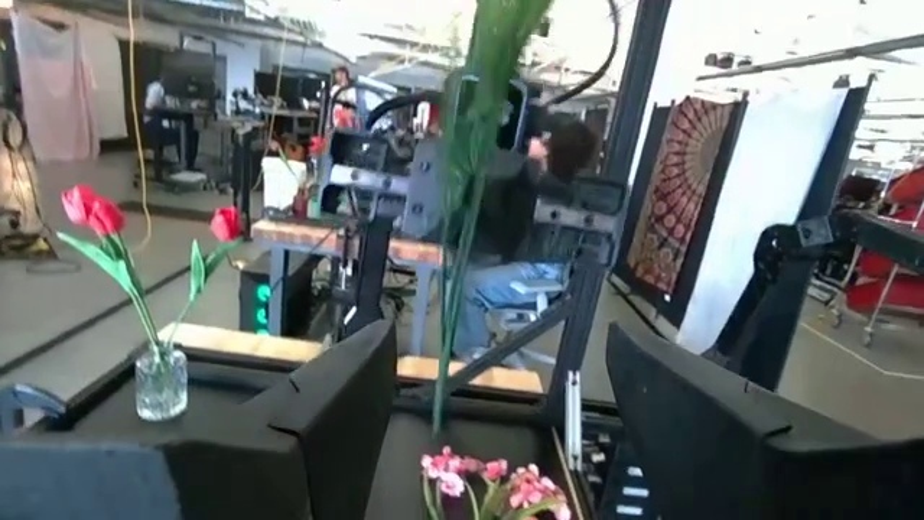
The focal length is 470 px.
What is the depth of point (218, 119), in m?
4.917
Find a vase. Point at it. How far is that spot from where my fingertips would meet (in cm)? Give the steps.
Where the fingertips would meet: pixel (508, 345), depth ~ 11.0 cm
Vase: pixel (162, 376), depth ~ 68.0 cm
Forward = object depth - fingertip depth = 68.0 - 11.0 = 57.0 cm
Right of the fingertips ~ -45.4 cm
Down from the fingertips ~ 14.6 cm
Distance = sqrt(forward**2 + right**2 + down**2) = sqrt(57.0**2 + (-45.4)**2 + 14.6**2) = 74.3 cm
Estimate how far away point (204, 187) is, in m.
5.182
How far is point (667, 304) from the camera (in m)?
3.400
